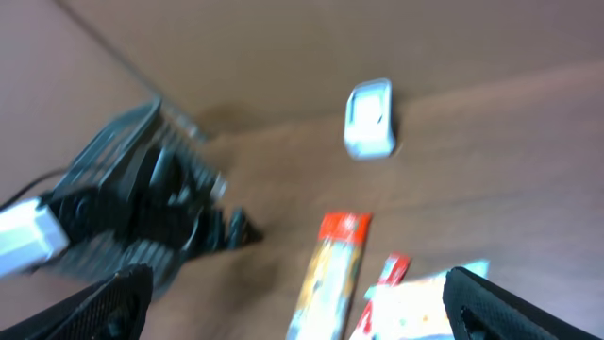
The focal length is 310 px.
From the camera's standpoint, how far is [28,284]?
660 mm

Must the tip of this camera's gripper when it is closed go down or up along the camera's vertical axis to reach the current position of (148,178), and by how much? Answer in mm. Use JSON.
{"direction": "up", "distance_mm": 23}

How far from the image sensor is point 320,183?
661 millimetres

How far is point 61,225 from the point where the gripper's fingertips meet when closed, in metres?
0.333

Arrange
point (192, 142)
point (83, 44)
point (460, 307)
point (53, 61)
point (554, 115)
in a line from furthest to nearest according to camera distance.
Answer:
1. point (192, 142)
2. point (83, 44)
3. point (53, 61)
4. point (554, 115)
5. point (460, 307)

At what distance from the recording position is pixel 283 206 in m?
0.679

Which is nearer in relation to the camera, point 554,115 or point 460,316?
point 460,316

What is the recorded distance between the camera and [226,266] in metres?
0.658

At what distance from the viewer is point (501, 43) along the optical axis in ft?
1.725

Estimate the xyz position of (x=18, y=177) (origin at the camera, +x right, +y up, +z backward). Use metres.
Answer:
(-0.666, -0.020, -0.719)

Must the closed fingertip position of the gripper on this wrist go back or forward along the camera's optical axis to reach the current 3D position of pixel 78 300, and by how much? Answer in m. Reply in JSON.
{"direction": "back", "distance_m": 0.026}

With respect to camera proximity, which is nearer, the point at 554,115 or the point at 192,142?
the point at 554,115

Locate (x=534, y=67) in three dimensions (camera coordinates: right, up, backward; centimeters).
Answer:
(41.8, 18.0, -53.9)

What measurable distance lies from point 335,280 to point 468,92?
444mm

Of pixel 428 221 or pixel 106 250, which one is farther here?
pixel 106 250

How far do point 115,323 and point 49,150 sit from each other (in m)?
0.912

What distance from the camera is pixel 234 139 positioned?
100.3 cm

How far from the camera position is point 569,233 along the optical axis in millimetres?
373

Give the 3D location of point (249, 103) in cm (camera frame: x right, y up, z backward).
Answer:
(-14.6, 19.1, -89.4)

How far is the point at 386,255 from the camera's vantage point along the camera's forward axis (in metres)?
0.482

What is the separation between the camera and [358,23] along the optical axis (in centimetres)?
58.5

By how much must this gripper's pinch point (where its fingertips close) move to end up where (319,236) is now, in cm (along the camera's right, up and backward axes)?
(3.5, -8.4, -44.3)

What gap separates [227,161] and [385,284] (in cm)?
63.0

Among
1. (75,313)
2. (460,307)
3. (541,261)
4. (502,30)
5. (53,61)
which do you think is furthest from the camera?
(53,61)

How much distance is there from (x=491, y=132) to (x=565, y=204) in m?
0.164

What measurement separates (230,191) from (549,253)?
67.3cm

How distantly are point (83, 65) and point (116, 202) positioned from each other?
0.708 m
